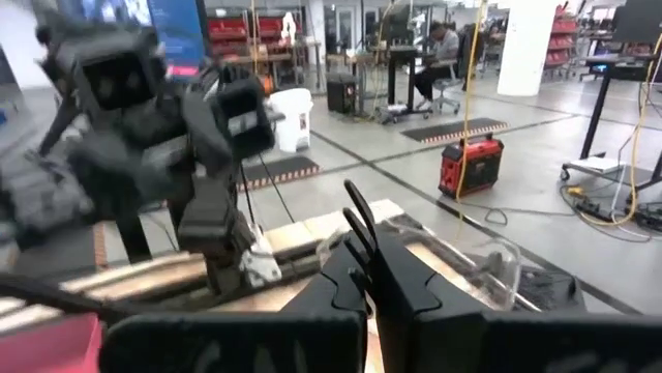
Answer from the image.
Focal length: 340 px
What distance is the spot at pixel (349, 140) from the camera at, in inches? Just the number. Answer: 150.1
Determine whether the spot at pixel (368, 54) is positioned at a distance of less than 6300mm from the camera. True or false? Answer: True
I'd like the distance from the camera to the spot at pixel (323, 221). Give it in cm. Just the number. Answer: 74.9
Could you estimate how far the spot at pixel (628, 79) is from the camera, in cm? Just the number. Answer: 243.8
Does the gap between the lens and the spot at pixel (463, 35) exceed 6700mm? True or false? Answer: False
